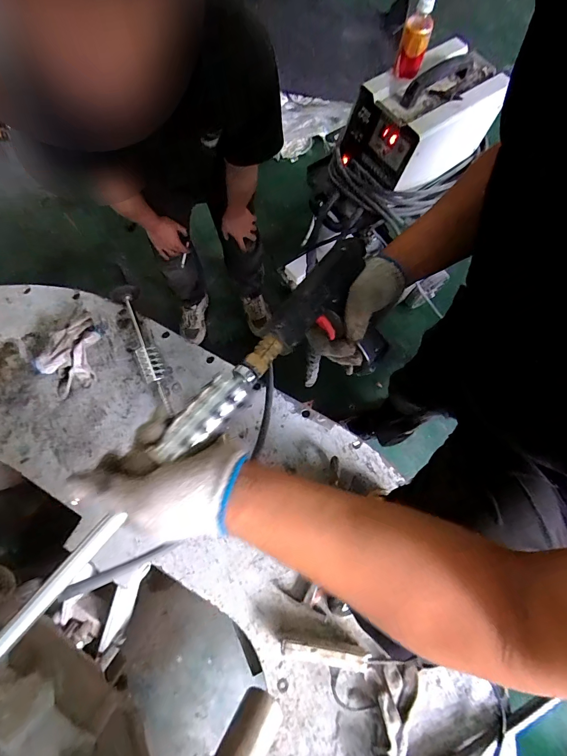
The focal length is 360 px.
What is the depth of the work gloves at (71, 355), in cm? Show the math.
Endpoints: (40, 374), (99, 329)
Physical span ≈ 19.8 cm
Span in the image = √((99 - 40)² + (374 - 329)²) = 74 px
Distance = focal length · physical span / span in the image = 360 · 19.8 / 74 = 96.3 cm
